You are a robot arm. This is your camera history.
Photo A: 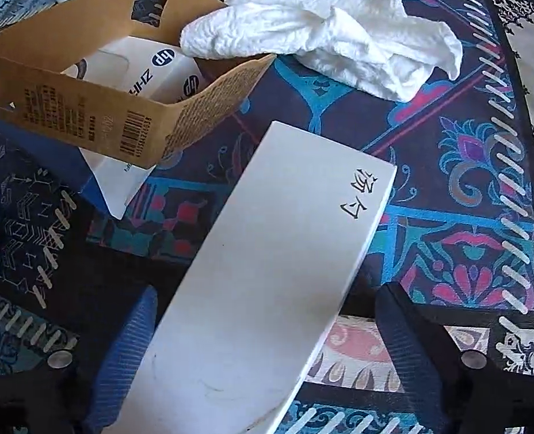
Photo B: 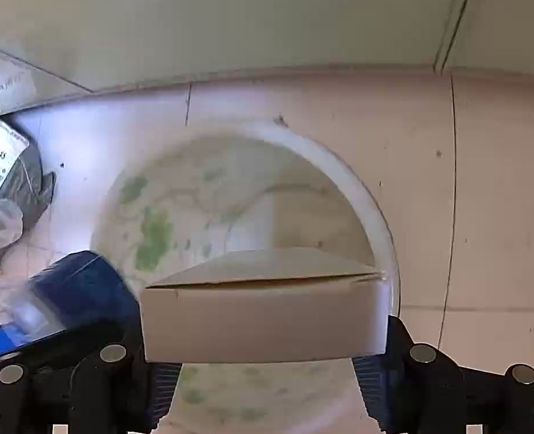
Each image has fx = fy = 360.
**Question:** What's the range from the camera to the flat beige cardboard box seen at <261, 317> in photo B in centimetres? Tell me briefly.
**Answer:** Roughly 6.9 centimeters from the viewpoint.

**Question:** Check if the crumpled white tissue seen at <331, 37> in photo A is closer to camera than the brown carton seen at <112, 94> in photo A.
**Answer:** No.

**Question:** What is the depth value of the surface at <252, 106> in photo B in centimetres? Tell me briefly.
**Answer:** I'd say 29.5 centimeters.

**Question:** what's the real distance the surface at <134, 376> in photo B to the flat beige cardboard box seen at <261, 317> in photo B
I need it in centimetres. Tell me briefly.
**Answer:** Best guess: 3.5 centimeters.

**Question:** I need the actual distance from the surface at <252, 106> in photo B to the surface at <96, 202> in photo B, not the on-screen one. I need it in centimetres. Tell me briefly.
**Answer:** Straight line: 18.4 centimeters.

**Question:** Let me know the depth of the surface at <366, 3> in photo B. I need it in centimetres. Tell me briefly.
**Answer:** I'd say 13.2 centimeters.

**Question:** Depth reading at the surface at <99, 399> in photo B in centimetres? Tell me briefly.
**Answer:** Estimated at 6.1 centimeters.

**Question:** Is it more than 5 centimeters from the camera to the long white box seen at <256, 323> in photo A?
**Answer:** Yes.

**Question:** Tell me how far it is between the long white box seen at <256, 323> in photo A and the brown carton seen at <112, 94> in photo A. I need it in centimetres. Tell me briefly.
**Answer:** They're about 7.6 centimeters apart.

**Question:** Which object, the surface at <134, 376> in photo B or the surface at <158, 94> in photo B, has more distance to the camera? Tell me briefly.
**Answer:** The surface at <158, 94> in photo B is more distant.

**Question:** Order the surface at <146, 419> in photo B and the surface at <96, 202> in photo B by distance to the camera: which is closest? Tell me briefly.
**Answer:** Pretty sure it's the surface at <146, 419> in photo B.

